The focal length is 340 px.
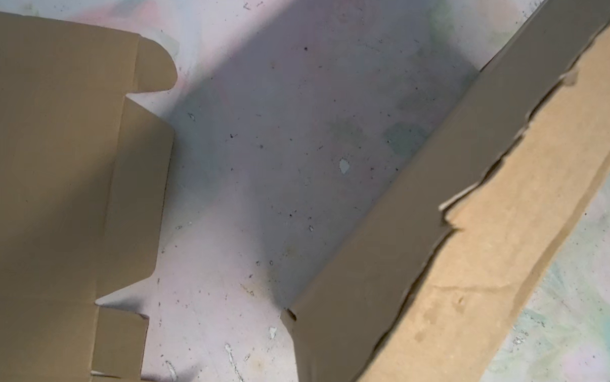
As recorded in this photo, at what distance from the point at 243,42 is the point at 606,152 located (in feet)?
0.924

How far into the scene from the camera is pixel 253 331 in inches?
10.63

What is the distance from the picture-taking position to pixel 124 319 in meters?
0.262

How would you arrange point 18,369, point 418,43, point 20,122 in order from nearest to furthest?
point 18,369 < point 20,122 < point 418,43

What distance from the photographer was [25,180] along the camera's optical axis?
0.914 feet

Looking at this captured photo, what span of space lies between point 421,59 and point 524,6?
130 mm

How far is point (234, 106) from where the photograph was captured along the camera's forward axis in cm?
30.7

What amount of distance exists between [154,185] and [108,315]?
100 mm

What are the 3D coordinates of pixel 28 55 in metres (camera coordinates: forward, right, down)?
(0.299, -0.224, -0.101)

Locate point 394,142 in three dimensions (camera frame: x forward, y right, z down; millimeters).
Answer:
(314, 82, -40)

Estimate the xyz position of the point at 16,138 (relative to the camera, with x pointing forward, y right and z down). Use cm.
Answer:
(28.5, -22.8, -3.8)

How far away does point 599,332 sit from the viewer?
0.972ft

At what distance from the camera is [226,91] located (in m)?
0.310

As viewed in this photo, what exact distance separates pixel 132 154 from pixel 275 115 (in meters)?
0.121

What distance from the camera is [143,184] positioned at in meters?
0.284

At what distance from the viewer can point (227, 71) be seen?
0.314 m

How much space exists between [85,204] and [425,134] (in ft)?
0.970

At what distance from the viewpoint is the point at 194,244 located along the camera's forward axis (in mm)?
280

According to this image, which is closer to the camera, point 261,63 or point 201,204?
point 201,204

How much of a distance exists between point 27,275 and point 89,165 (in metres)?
0.090

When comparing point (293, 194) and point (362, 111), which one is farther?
point (362, 111)

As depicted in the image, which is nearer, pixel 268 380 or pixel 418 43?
pixel 268 380

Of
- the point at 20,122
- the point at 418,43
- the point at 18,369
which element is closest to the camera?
the point at 18,369
